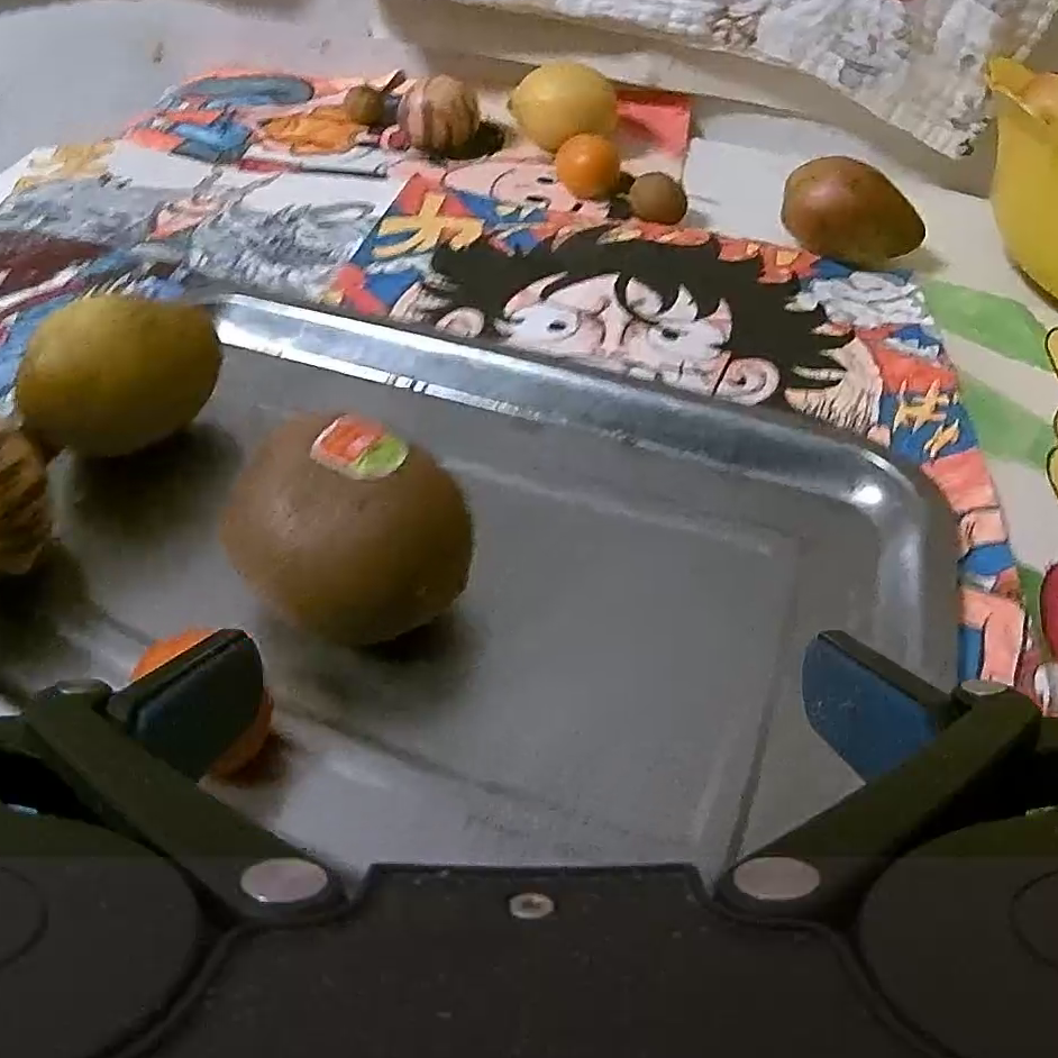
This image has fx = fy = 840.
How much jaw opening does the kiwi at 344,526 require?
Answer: approximately 63 mm
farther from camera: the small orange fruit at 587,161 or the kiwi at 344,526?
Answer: the small orange fruit
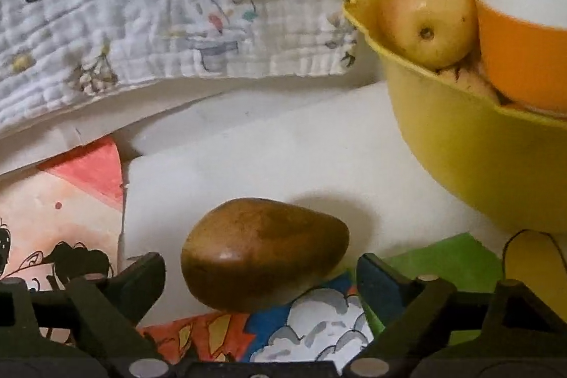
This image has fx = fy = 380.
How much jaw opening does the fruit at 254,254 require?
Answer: approximately 47 mm
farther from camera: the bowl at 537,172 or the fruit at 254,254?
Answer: the fruit
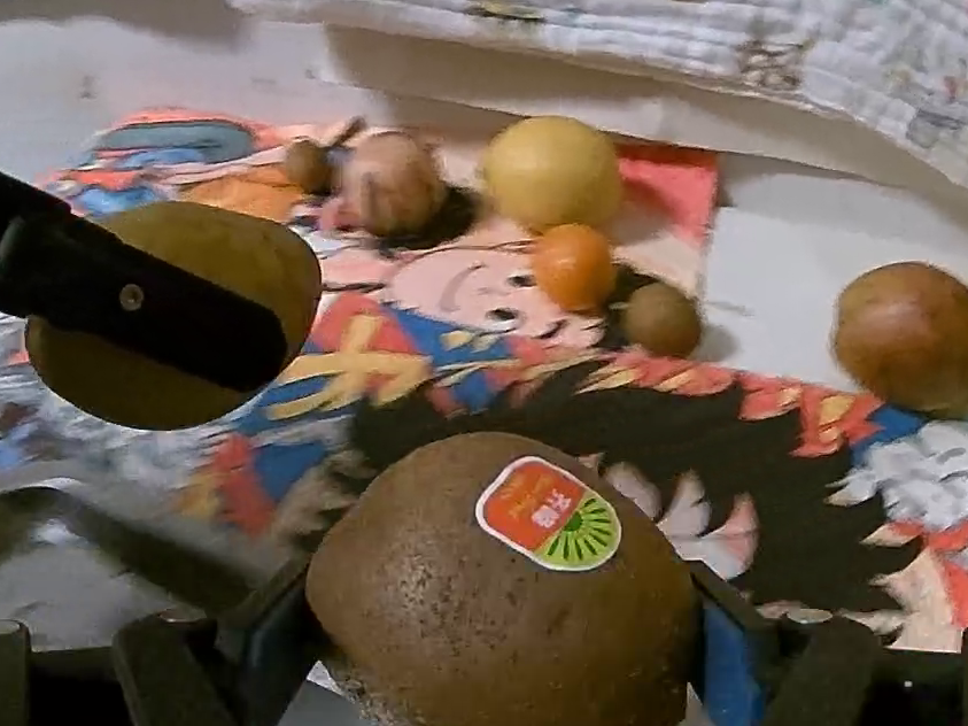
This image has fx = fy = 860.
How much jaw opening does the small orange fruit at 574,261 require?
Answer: approximately 33 mm
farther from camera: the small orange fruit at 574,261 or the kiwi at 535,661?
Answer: the small orange fruit
